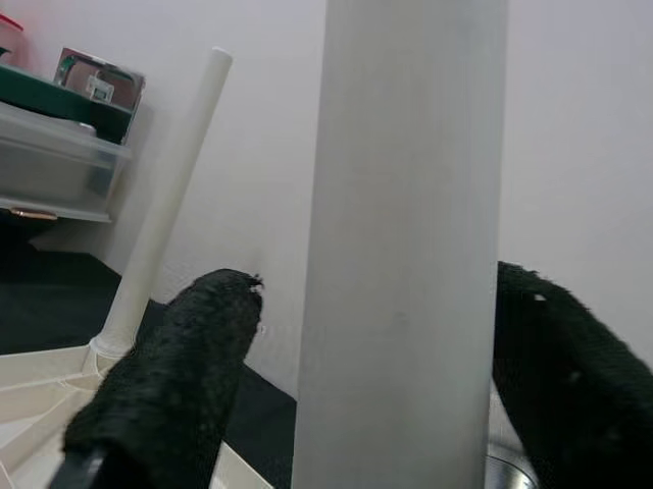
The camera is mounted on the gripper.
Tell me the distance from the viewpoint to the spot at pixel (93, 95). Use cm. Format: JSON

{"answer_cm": 78.2}

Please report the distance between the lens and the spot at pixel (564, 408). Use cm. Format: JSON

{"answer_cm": 6.7}

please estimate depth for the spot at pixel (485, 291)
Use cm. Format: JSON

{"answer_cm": 7.5}

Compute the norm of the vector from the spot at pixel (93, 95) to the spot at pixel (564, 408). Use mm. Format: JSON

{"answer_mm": 917}

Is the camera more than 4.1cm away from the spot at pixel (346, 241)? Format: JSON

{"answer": true}

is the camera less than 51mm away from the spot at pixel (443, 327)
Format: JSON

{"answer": false}

